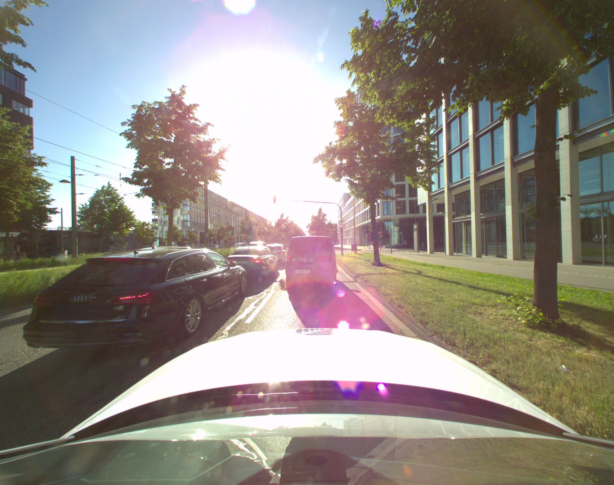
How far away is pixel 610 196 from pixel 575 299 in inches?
506

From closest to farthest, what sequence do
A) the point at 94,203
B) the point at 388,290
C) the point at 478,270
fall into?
the point at 388,290 < the point at 478,270 < the point at 94,203

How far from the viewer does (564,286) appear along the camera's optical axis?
293 inches

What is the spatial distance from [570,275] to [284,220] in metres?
62.0

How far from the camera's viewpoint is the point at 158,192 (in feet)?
41.5

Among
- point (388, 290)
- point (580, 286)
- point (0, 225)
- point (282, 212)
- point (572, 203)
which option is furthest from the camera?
point (282, 212)

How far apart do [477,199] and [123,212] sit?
3391 cm

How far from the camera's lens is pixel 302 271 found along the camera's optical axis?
7652mm

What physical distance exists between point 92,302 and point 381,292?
5978 mm

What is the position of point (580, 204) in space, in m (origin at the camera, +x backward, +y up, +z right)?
(-14.12, 2.20, 16.53)

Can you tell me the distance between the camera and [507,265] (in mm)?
13544

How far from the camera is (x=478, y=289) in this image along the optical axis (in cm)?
662

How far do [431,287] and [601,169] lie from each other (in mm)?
15302

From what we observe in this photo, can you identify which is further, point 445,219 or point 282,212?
point 282,212

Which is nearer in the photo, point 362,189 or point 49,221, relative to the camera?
point 362,189

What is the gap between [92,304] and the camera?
9.87ft

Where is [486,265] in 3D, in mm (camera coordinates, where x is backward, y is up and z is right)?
(-13954, -1485, 10630)

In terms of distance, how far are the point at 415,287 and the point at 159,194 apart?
13.2 m

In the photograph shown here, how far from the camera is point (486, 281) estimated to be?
25.3 feet

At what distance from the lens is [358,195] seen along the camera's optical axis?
14.1 meters

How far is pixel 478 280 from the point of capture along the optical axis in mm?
8164

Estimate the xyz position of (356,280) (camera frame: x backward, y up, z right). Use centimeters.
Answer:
(-911, -154, 180)

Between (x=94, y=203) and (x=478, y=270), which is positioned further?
(x=94, y=203)
